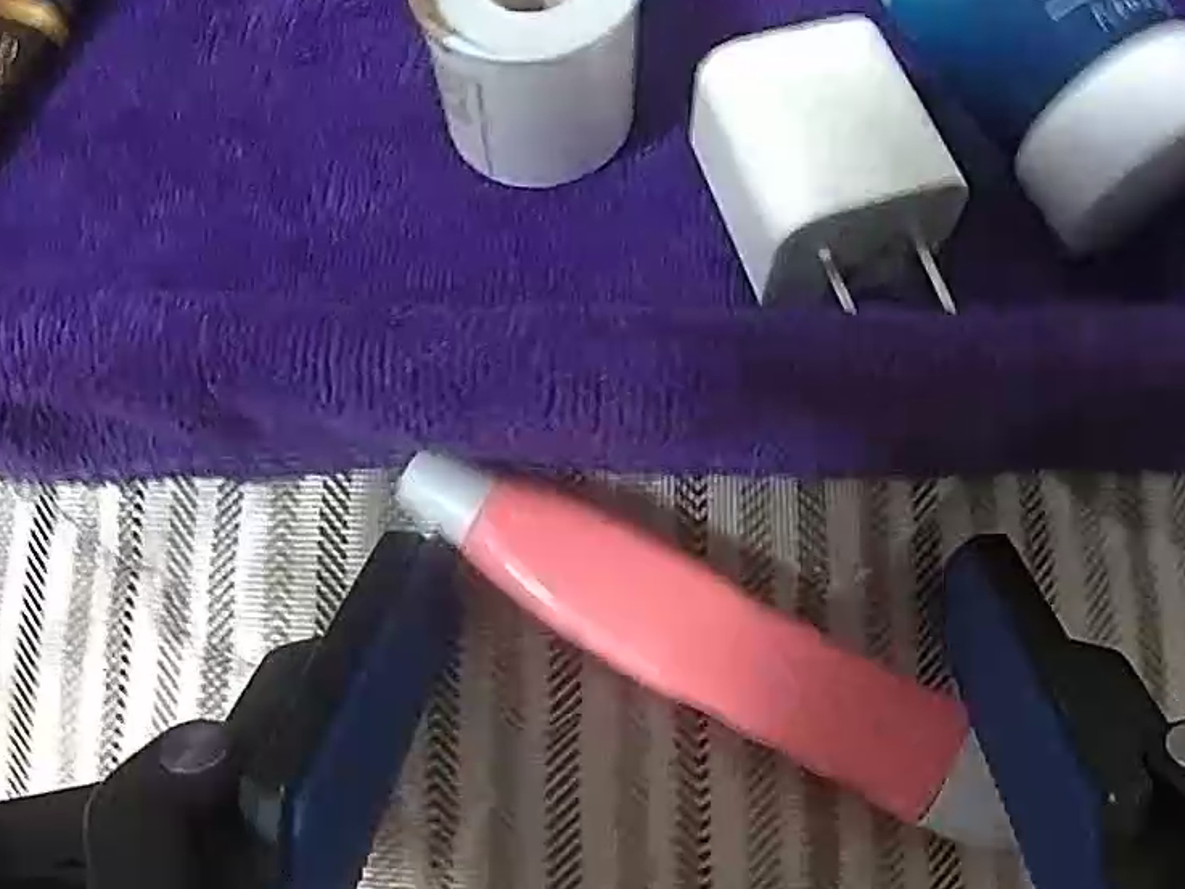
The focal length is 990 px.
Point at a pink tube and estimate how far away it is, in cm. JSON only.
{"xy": [608, 587], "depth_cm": 10.7}
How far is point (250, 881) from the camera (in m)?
0.062
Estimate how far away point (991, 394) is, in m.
0.101
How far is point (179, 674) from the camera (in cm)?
11.0
